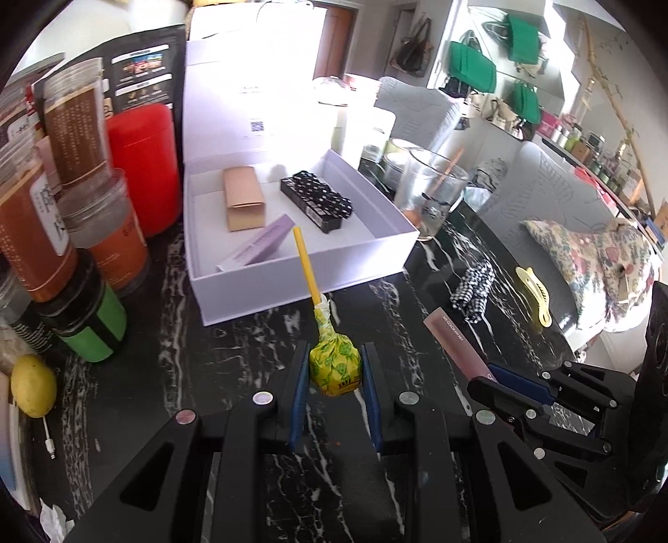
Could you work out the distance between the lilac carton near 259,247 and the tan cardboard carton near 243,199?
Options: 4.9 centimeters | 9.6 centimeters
9.6 centimeters

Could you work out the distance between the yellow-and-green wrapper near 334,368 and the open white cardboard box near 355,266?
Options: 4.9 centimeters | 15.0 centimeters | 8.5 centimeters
15.0 centimeters

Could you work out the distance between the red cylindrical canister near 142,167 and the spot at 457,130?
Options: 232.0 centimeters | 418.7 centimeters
232.0 centimeters

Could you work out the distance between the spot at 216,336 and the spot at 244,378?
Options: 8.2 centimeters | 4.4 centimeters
4.4 centimeters

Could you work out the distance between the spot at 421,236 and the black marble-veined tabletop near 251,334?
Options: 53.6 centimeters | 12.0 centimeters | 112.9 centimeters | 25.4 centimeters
25.4 centimeters

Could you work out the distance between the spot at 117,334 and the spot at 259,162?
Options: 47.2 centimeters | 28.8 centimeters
28.8 centimeters

